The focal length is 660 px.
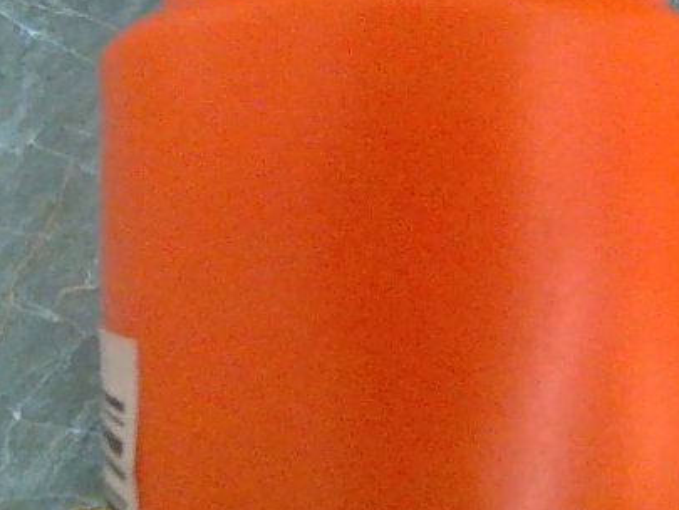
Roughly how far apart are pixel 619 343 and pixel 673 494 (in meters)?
0.014

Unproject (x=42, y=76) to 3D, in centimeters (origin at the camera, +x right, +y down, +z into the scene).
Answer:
(-4.5, -2.7, 10.4)

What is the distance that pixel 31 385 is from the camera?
108 mm

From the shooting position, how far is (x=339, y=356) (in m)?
0.046

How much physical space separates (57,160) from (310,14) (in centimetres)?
7.3

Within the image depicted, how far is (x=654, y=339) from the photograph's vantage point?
0.049 metres

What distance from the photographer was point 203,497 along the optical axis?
0.167 feet

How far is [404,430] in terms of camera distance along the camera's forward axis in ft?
0.151

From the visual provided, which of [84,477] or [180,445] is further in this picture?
[84,477]

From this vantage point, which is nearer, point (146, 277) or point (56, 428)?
point (146, 277)

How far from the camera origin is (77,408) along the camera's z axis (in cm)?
11.0

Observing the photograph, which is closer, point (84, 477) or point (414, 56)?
point (414, 56)

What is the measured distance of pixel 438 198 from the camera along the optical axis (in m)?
0.045

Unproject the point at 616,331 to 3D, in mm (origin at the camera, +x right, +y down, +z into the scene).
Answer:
(21, 6, 47)

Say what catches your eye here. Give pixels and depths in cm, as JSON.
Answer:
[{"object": "white label", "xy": [121, 482], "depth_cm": 5.7}, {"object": "orange vial", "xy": [414, 264], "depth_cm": 4.5}]

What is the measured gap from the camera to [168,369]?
0.171 feet

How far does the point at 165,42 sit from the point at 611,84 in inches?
1.31
